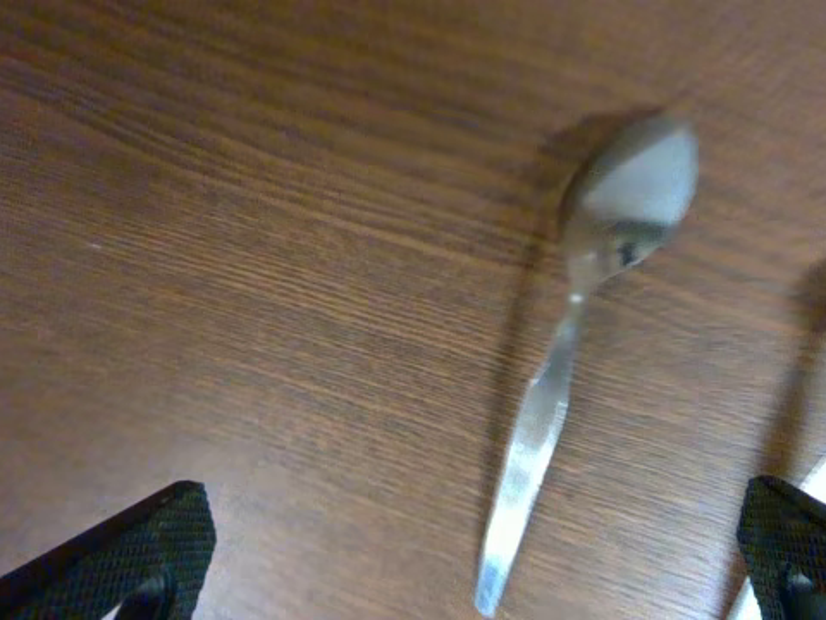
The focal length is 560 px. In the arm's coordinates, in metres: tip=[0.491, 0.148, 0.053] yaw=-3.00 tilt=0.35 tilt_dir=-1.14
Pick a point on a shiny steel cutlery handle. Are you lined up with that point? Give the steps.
Shiny steel cutlery handle: at (537, 427)
Spot straight below the gripper: (498, 412)
Error right in the picture ~ 0.011 m
Error up in the picture ~ -0.004 m
Picture right, in the arm's axes = (cos(yaw), sin(yaw)) = (cos(-3.00), sin(-3.00)) = (-0.990, -0.141)
Picture up, in the arm's axes = (-sin(yaw), cos(yaw)) = (0.141, -0.990)
Move = error right * picture right + error up * picture up = 0.011 * (-0.990, -0.141) + (-0.004) * (0.141, -0.990) = (-0.011, 0.002) m
New position = tip + move = (0.491, 0.148) + (-0.011, 0.002) = (0.480, 0.150) m
Distance to move = sqrt((-0.011)**2 + 0.002**2) = 0.011 m
Lined up (within 0.02 m)? 0.011 < 0.02, so yes
